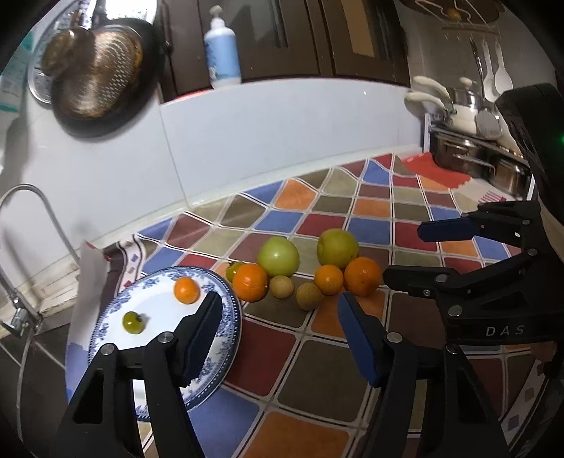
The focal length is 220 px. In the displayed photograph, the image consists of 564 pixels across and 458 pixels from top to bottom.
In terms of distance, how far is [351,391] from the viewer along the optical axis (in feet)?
0.46

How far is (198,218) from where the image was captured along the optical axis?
1.257ft

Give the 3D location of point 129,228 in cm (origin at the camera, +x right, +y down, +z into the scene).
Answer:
(-29.5, -2.1, 35.5)

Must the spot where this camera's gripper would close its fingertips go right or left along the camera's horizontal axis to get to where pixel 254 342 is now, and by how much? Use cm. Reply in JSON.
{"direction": "left", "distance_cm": 2.5}

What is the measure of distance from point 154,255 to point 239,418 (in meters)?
0.32

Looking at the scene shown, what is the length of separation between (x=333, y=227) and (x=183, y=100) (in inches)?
13.38

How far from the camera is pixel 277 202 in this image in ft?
1.38

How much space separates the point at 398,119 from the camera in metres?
0.49

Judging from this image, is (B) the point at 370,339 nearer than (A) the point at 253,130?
Yes

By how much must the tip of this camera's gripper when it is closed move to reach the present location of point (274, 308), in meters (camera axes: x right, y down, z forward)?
(-0.005, 0.040, 0.099)

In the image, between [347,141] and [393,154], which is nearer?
[347,141]

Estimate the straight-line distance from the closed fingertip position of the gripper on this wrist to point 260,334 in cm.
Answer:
9.7

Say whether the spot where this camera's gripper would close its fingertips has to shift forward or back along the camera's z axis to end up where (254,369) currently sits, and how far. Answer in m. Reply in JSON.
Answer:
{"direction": "forward", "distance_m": 0.041}

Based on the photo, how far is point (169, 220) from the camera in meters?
0.36

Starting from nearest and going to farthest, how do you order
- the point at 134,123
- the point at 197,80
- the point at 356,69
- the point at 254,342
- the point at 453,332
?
the point at 453,332 → the point at 254,342 → the point at 134,123 → the point at 197,80 → the point at 356,69

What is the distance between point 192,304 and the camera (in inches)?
9.58

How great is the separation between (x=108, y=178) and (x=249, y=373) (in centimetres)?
39.2

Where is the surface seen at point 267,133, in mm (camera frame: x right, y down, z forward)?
(-24, -207, 388)

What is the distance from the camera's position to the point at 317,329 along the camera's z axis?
0.20 meters

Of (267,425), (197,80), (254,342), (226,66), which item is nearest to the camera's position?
(267,425)

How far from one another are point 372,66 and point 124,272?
2.660 feet

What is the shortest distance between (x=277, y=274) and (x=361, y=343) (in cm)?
16.9

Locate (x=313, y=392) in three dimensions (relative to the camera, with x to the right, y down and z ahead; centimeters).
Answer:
(2.9, 12.8, 14.6)

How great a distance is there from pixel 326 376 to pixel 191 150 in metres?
0.39

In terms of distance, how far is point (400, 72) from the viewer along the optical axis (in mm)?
483

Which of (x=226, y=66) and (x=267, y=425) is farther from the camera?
(x=226, y=66)

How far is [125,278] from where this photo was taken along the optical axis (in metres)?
0.31
